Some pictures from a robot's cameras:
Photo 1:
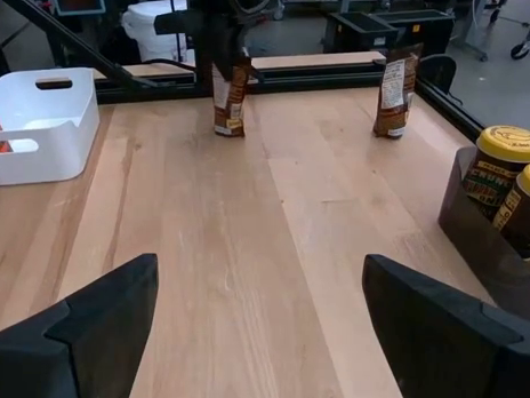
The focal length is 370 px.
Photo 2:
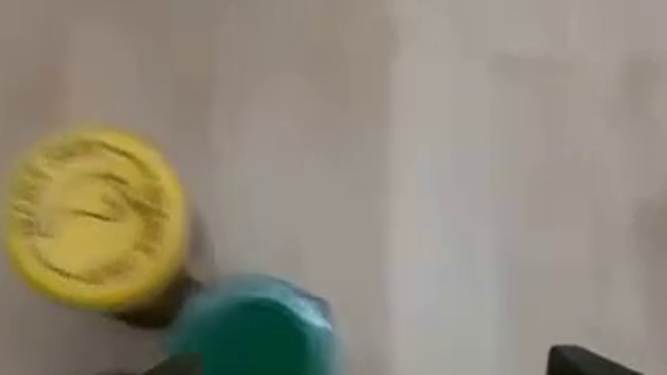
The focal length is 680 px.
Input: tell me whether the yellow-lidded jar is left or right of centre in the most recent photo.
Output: left
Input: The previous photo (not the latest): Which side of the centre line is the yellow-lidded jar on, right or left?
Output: right
